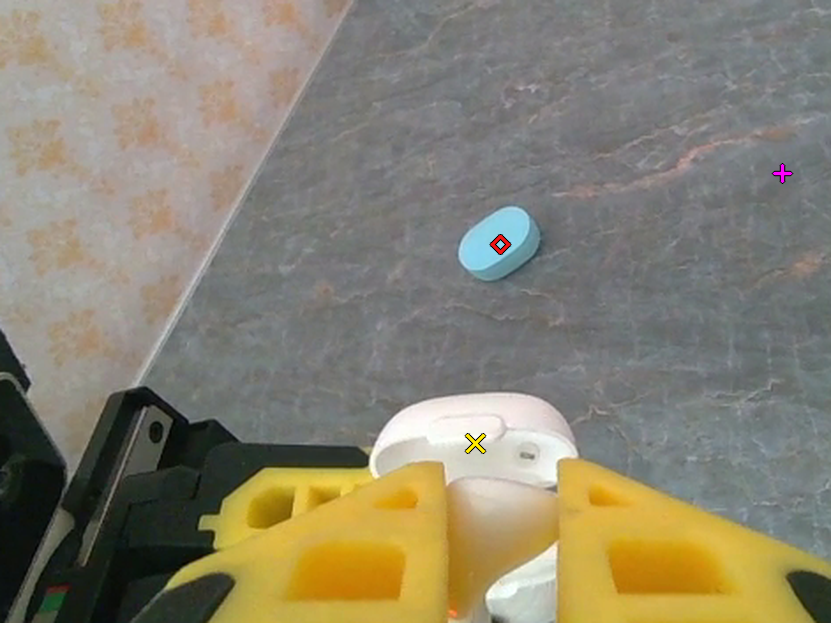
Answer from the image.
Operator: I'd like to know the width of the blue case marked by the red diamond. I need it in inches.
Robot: 2.4
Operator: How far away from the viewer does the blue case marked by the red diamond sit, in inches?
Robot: 19.2
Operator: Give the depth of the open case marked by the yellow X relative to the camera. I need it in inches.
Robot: 5.7
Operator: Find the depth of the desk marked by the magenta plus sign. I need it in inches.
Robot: 17.3
